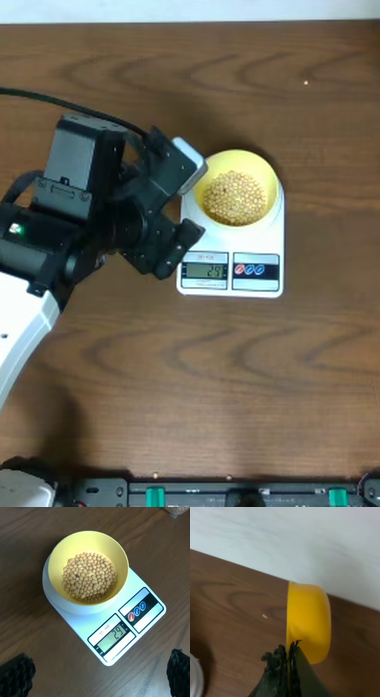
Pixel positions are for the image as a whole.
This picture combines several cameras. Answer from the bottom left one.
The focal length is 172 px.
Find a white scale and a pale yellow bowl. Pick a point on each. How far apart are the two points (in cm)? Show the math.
White scale: at (139, 621), depth ≈ 30.3 cm
Pale yellow bowl: at (88, 569), depth ≈ 29.1 cm
Difference in the image plane ≈ 12.5 cm
Depth difference = 30.3 - 29.1 = 1.2 cm
Straight-line distance = √(difference in the image plane² + depth difference²) = √(12.5² + 1.2²) = 12.6 cm
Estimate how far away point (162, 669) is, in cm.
30.2
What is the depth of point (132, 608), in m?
0.306
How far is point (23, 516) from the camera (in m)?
0.368
